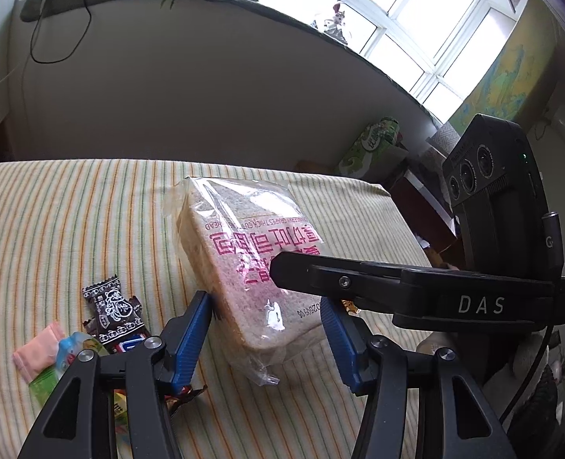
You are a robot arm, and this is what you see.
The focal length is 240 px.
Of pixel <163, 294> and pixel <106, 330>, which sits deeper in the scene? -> Pixel <163, 294>.
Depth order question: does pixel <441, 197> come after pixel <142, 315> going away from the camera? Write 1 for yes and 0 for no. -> 1
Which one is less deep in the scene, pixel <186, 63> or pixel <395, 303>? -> Pixel <395, 303>.
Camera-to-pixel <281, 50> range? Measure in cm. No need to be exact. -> 47 cm.
